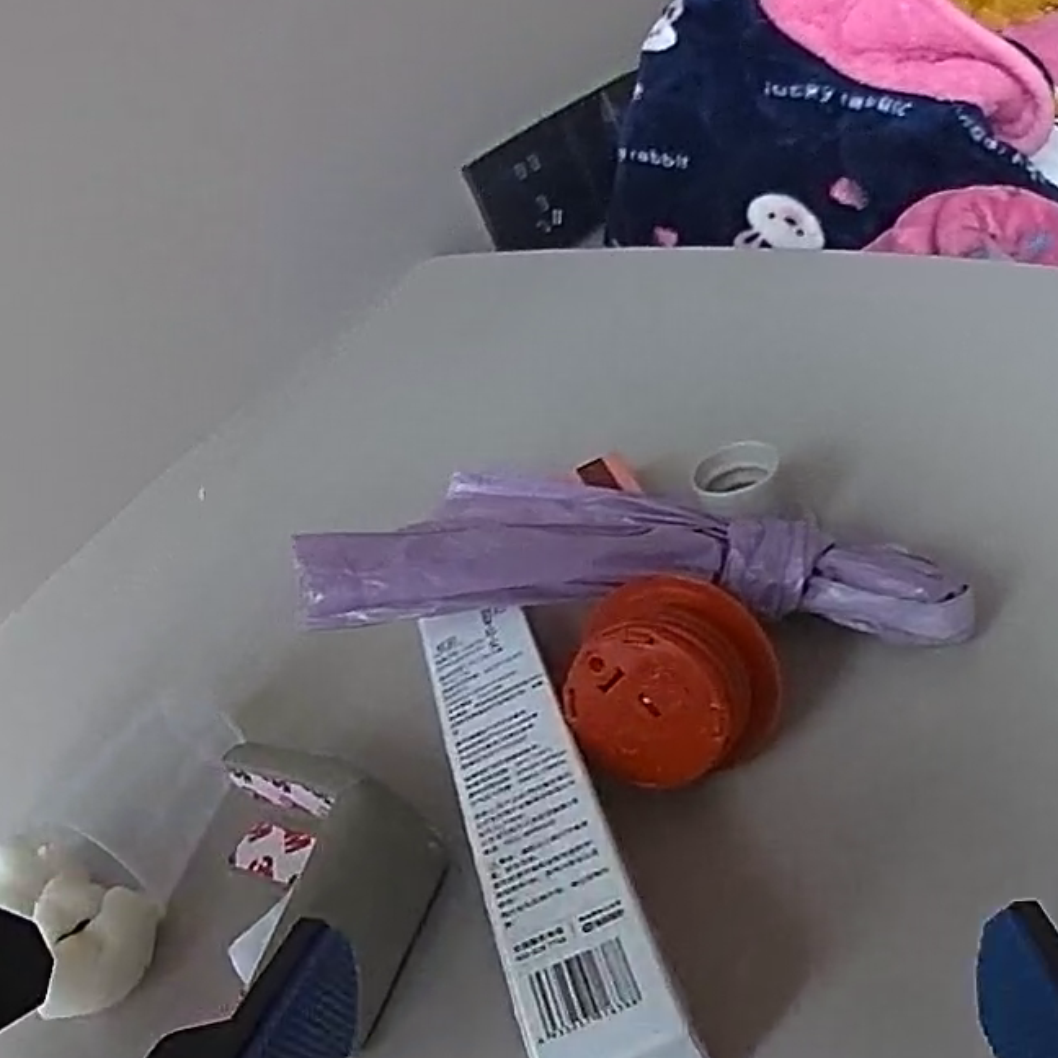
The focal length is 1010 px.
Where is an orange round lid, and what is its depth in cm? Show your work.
Position in the image: (676, 671)
Opposite edges: (572, 727), (765, 631)
Apparent size = √((765 - 572)² + (727 - 631)²) = 216 px
True size ≈ 4.4 cm
Distance from the camera = focal length × true size / apparent size = 1010 × 4.4 / 216 = 20.6 cm
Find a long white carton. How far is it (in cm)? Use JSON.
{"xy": [603, 1017], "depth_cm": 16.1}
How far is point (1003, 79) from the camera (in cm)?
46.2
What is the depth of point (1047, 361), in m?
0.291
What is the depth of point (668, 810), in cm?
22.0
